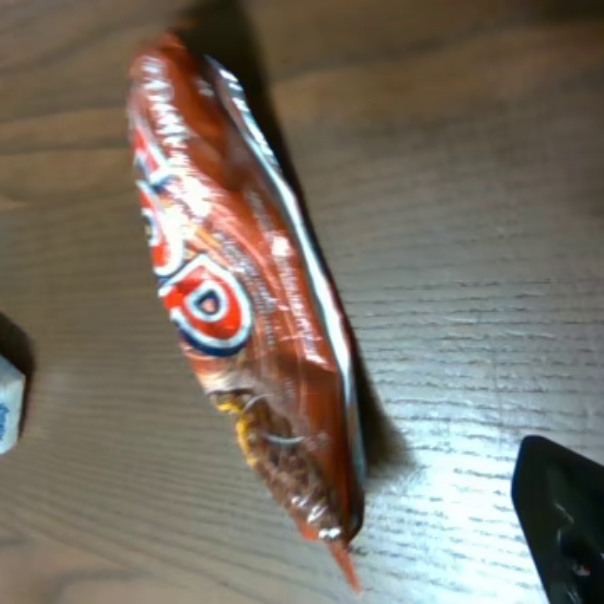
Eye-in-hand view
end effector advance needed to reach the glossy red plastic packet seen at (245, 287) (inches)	3.2
